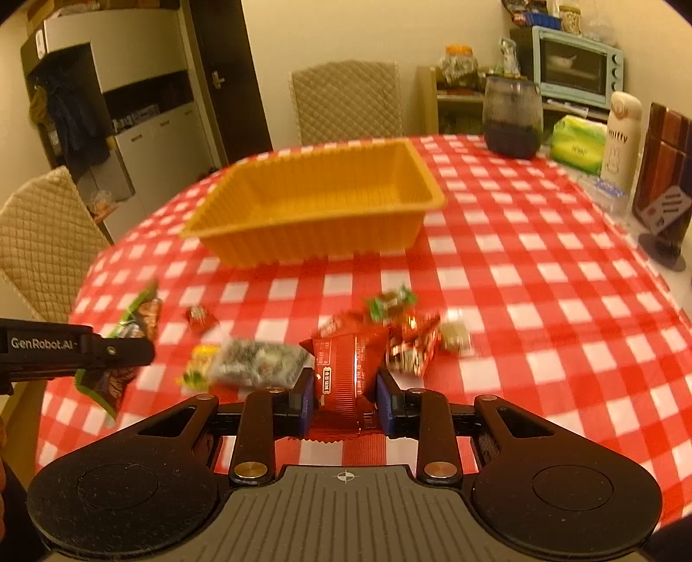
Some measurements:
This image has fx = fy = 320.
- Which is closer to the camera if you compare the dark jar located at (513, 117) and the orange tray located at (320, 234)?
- the orange tray
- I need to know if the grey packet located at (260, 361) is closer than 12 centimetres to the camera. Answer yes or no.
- no
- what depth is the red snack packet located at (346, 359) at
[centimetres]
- about 12.9 centimetres
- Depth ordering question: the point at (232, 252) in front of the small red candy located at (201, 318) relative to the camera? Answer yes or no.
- no
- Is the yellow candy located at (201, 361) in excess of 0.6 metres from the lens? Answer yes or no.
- no
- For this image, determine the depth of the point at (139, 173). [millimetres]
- about 1961 millimetres
